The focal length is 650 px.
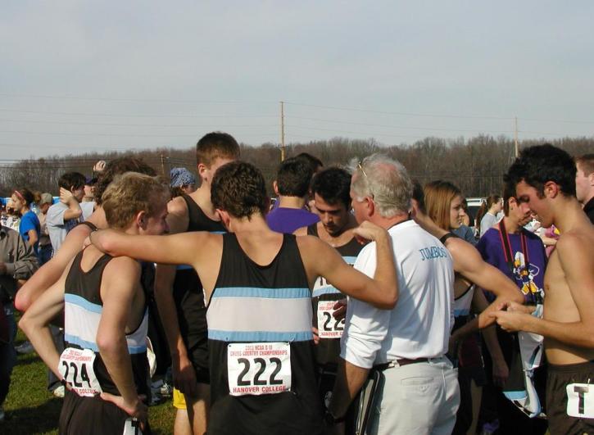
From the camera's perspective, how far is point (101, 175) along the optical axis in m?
4.17

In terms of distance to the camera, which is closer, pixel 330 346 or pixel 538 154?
pixel 538 154

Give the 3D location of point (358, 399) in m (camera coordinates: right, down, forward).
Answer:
(0.29, 0.87, 3.11)

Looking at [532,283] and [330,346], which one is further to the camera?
[532,283]

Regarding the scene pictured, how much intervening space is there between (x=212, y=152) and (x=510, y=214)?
2.58 meters

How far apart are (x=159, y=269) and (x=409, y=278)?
69.6 inches

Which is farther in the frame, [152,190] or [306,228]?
[306,228]

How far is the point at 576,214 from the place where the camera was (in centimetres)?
344

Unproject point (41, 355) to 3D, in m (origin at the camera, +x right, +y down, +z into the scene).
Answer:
(-1.41, 0.76, 3.56)

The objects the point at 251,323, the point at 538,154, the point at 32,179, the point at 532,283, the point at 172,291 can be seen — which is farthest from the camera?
the point at 32,179

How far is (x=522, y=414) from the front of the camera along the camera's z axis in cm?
510

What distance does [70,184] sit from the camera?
8.30m

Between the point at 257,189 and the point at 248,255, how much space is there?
1.11 ft

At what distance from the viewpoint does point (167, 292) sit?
13.7 ft

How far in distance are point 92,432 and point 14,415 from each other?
4.32 m

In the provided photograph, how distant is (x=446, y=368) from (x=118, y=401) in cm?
164

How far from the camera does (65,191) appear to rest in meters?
8.35

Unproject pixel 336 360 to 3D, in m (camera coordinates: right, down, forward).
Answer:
(0.26, 0.93, 4.23)

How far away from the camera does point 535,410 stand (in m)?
4.07

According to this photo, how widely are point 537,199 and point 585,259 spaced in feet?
1.53

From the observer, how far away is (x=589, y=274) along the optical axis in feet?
10.5

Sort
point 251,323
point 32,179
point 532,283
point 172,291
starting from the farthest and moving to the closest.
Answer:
point 32,179
point 532,283
point 172,291
point 251,323

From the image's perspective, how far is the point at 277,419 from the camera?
9.49 ft
